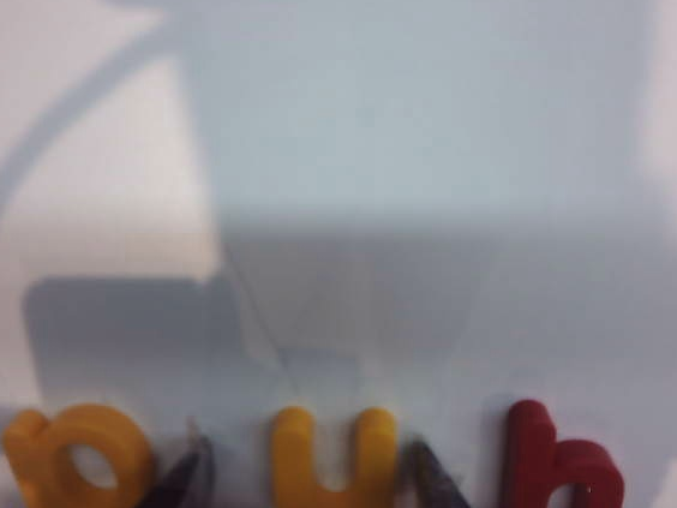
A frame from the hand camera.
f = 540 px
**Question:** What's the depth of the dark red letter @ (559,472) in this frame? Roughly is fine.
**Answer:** 4 inches

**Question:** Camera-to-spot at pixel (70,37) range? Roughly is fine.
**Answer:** 3 inches

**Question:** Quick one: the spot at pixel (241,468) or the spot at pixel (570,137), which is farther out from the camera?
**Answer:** the spot at pixel (241,468)

